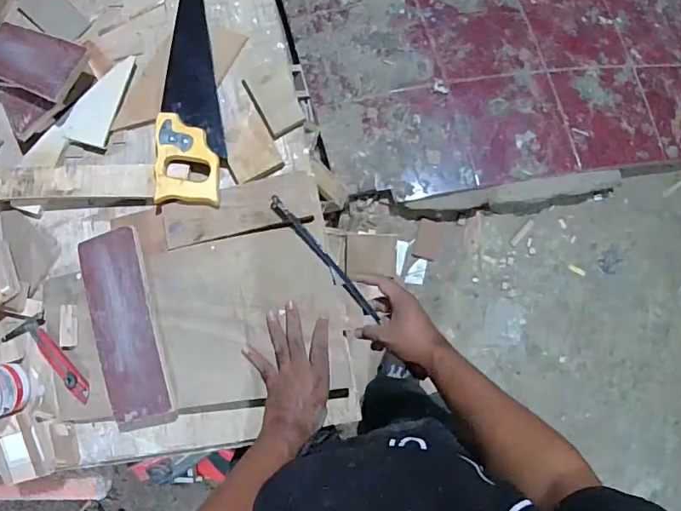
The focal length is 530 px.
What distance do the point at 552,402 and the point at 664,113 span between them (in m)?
0.944

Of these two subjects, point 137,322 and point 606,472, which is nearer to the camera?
point 137,322

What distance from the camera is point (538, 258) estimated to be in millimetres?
1435

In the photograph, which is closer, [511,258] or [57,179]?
[57,179]

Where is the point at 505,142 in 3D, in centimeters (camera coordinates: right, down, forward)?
(44.2, -31.6, 134.4)

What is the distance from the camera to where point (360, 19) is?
138.5cm

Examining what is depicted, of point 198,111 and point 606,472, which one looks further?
point 606,472

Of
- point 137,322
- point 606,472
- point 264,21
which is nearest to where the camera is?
point 137,322

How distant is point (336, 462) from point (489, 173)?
1081 mm

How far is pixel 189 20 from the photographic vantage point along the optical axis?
0.769 metres

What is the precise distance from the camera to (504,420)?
0.500 meters

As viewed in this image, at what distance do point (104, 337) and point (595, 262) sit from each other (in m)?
1.315

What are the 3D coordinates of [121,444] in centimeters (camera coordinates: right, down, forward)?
(-33.8, 28.4, 72.0)

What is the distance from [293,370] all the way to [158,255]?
0.868 ft

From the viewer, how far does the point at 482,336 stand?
4.639 ft

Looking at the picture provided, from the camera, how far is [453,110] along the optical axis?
134.9 cm

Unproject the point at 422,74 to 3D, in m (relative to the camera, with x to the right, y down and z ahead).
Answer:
(0.226, -0.499, 1.359)

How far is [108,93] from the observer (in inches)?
29.54

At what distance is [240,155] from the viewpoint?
2.398 ft

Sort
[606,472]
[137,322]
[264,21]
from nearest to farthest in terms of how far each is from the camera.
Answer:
1. [137,322]
2. [264,21]
3. [606,472]

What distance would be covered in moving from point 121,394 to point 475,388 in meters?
0.482

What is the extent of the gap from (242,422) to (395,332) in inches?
10.44

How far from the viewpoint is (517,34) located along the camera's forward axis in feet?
4.479
